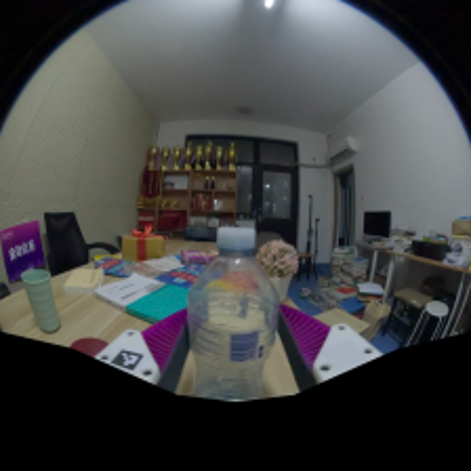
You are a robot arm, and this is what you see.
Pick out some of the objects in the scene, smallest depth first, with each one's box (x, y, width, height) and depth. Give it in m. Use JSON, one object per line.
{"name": "teal book", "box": [126, 284, 61, 40], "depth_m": 0.420}
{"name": "pink flower bouquet", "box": [257, 240, 42, 38], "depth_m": 0.438}
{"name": "white book", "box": [95, 273, 69, 36], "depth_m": 0.462}
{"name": "white book", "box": [143, 257, 40, 14], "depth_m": 0.738}
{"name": "white book", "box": [357, 282, 28, 12], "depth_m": 1.495}
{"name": "black computer monitor", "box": [364, 210, 27, 28], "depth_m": 1.934}
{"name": "white air conditioner", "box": [328, 137, 29, 23], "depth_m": 2.584}
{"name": "gold trophy", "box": [147, 145, 11, 25], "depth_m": 3.057}

